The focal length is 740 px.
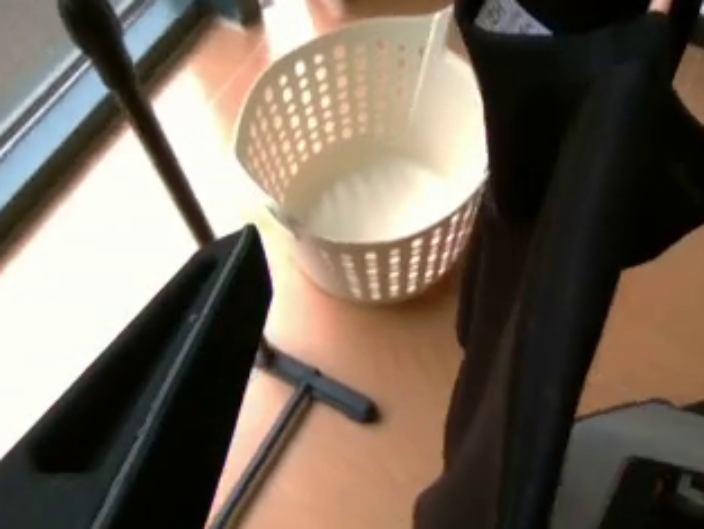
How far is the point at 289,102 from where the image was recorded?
1.215 meters

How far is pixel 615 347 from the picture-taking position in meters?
1.220

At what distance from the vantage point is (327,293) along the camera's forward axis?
1306 mm

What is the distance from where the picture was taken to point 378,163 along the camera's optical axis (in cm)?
138.8

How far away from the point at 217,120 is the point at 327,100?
30.1cm

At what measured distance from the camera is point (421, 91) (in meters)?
1.265

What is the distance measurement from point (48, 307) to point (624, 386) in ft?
3.197

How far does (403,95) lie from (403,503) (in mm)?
682

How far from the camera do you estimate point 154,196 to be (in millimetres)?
1406

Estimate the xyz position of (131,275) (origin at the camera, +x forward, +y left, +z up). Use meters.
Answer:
(1.337, 0.367, -0.020)

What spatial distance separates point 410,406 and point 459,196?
0.390 m

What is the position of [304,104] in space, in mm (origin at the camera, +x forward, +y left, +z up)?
(1244, 71, 263)

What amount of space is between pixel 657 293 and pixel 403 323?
464mm

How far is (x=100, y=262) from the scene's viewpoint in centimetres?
135.0

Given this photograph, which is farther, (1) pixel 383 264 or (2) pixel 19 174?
(2) pixel 19 174

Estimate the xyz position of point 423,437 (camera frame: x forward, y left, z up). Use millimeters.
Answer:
(1181, -119, -282)

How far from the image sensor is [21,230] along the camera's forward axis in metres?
1.380

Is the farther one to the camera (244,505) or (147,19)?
(147,19)

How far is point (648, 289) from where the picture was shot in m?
1.261

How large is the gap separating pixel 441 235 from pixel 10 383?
0.727 metres
